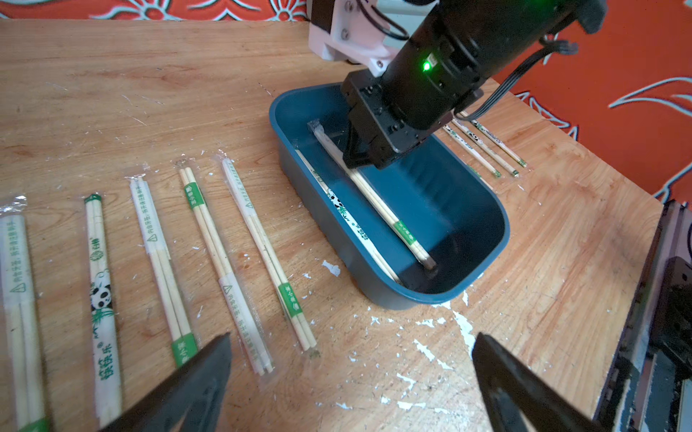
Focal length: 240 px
the spot at pixel 543,384 distance from viewpoint: 6.8 cm
3D distance between the spot at pixel 613,199 and the spot at pixel 455,397: 47.9 cm
the spot at pixel 461,319 / the spot at pixel 177,39 distance: 53.2 cm
camera depth of the spot at pixel 455,397: 19.5 cm
depth at the spot at pixel 461,319: 23.3 cm
the spot at pixel 177,39 vs the spot at pixel 305,301 closest: the spot at pixel 305,301
sensor-to-spot at pixel 358,218 distance: 26.6 cm
the spot at pixel 613,199 distance from viewpoint: 42.9 cm
